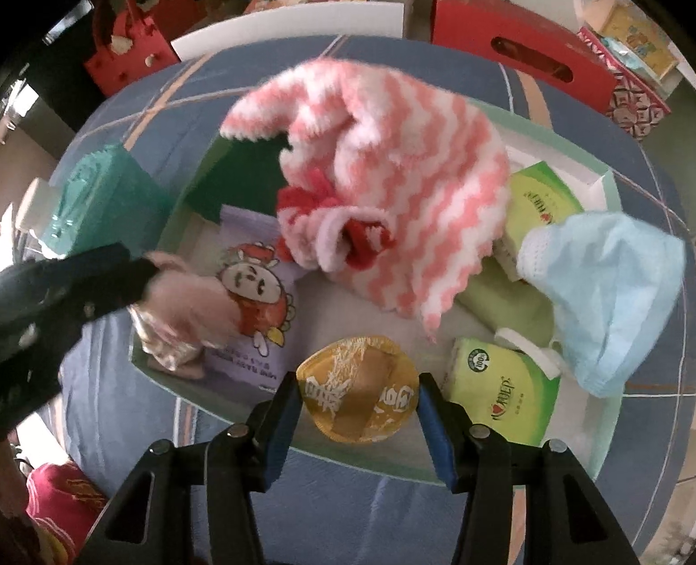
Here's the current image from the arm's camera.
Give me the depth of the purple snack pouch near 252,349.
12.6 centimetres or so.

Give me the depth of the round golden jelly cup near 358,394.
10.5 centimetres or so.

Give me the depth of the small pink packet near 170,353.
12.1 centimetres or so.

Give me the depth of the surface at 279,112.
10.7 centimetres or so.

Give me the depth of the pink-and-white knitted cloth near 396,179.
11.4 centimetres or so.

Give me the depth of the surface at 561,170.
16.3 centimetres or so.

